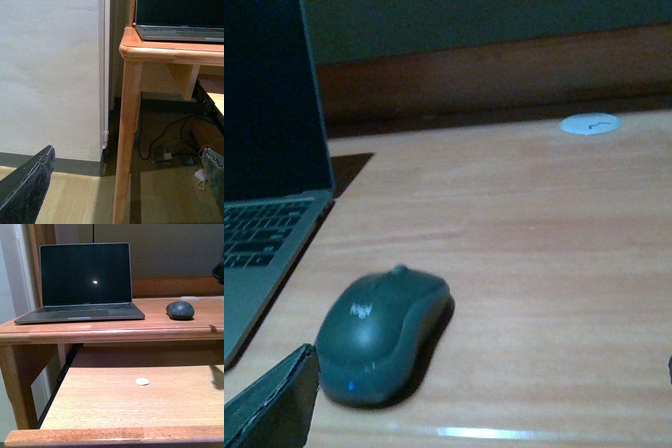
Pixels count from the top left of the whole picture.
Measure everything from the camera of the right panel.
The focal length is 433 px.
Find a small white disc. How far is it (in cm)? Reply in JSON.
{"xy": [591, 124], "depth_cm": 50.8}
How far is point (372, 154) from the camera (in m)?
0.529
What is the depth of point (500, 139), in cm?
51.3
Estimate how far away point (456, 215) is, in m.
0.383
